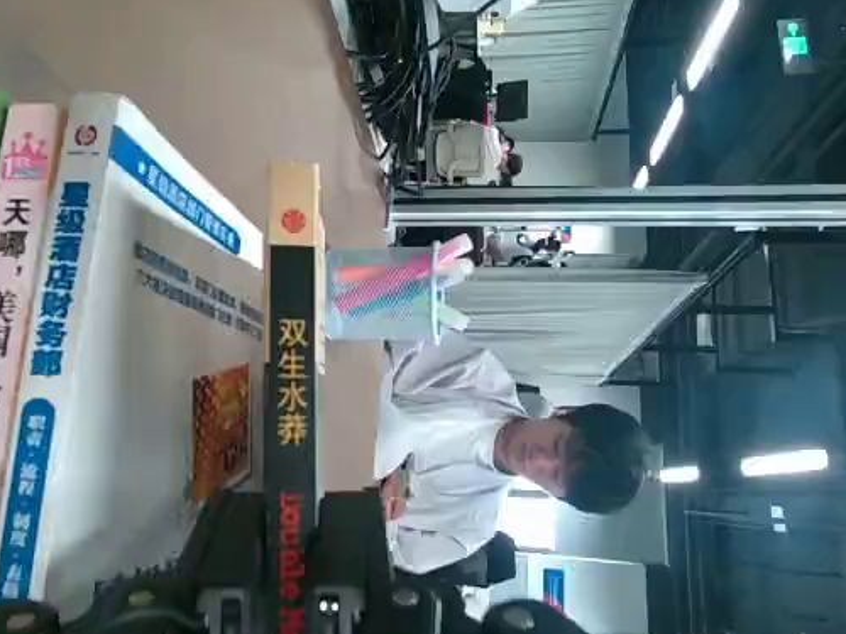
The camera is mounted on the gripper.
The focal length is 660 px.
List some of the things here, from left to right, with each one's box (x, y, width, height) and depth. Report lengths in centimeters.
clear plastic pen holder: [325, 243, 118, 99], 54.6 cm
white office chair: [428, 120, 76, 66], 465.2 cm
green exit sign: [777, 19, 37, 55], 370.8 cm

